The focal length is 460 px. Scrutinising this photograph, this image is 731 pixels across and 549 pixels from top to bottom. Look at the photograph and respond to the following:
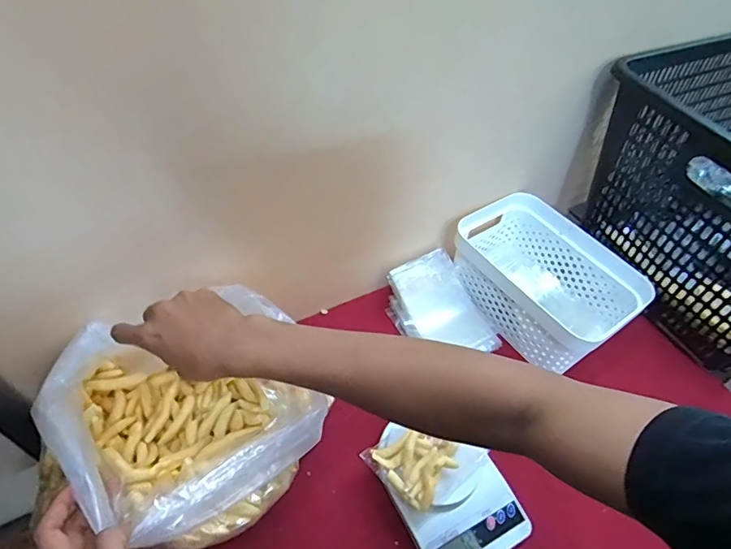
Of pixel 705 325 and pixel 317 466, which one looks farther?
pixel 705 325

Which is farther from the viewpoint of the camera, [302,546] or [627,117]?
[627,117]

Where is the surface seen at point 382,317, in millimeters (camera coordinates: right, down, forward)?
(25, 67, 706)

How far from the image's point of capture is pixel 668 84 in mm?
715

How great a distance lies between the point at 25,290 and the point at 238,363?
0.728ft

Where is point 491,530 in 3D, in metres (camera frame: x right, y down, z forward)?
(0.142, 0.289, 0.520)

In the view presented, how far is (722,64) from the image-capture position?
2.544 ft

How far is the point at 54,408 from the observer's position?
1.283ft

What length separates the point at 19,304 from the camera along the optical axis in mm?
433

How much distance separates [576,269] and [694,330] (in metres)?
0.186

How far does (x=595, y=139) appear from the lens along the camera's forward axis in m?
0.721

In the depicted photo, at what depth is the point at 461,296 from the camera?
2.319 feet

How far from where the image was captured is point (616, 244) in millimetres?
738

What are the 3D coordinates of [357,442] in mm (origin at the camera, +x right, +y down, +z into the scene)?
(-10, 207, 569)

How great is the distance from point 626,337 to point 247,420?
57.1cm

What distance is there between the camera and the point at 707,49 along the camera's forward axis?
2.473 feet

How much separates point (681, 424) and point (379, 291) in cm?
49.3

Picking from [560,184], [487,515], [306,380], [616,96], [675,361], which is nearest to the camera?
[306,380]

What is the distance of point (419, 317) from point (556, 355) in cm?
19.3

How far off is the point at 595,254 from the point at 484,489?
383mm

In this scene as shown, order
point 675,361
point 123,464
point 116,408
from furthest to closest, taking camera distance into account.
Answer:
point 675,361
point 116,408
point 123,464

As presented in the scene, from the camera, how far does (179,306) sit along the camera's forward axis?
0.408m
